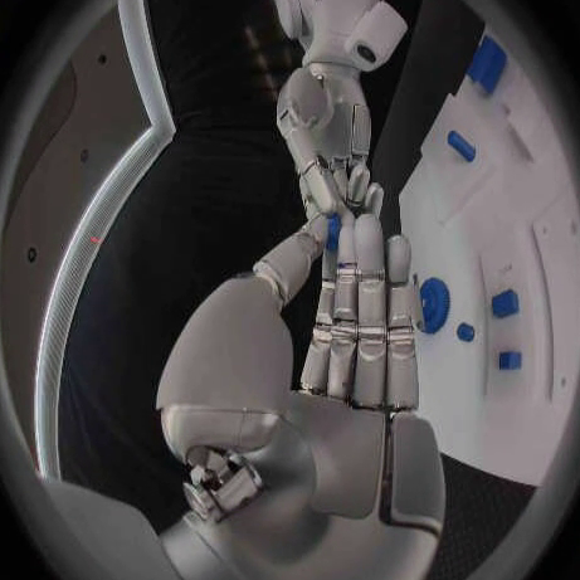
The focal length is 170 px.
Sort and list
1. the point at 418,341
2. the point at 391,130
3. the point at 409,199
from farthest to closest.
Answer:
1. the point at 391,130
2. the point at 409,199
3. the point at 418,341

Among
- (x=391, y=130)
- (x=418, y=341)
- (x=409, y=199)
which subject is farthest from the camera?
(x=391, y=130)

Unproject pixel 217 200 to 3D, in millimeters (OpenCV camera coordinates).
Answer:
(-449, -440, 937)

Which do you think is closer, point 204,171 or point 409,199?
point 409,199

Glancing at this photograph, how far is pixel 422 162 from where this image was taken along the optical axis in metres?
0.228

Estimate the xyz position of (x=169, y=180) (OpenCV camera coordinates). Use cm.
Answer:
(-97.4, -70.8, 106.3)

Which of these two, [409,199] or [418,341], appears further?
[409,199]

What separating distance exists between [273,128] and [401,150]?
120.2 centimetres

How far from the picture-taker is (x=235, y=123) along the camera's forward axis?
119.2 cm

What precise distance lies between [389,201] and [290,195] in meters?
0.628

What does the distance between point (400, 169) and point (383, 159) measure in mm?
184

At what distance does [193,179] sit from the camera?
1.033 m

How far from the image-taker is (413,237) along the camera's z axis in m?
0.265

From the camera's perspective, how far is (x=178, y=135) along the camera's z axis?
1330 mm

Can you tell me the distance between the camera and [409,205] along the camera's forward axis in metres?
0.285

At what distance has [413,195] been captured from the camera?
269mm

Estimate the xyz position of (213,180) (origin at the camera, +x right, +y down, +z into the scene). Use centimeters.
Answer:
(-52.6, -60.0, 100.7)

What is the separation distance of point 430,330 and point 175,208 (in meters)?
1.325

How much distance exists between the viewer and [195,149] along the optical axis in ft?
3.857

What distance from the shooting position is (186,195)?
3.216ft

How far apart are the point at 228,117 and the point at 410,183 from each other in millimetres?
1590

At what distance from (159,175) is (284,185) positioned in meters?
1.172
